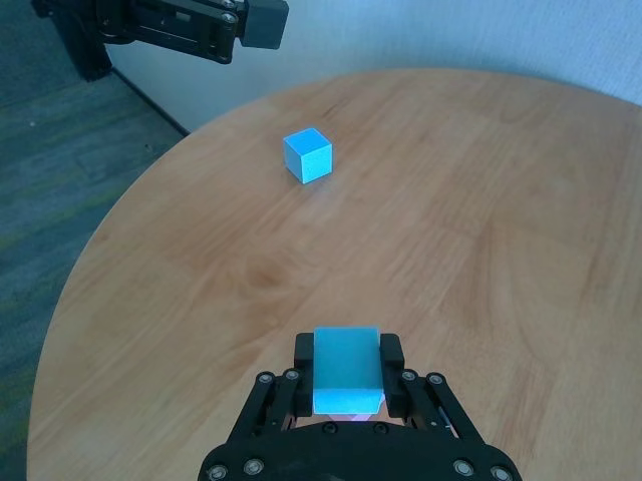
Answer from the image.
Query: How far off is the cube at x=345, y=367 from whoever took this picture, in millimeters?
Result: 162
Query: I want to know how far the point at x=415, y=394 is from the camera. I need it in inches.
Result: 5.2
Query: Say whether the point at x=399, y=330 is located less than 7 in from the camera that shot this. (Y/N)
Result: N
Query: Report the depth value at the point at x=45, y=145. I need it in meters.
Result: 1.766
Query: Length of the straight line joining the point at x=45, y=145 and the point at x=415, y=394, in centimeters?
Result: 212.8
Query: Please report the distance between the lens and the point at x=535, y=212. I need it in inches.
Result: 12.3
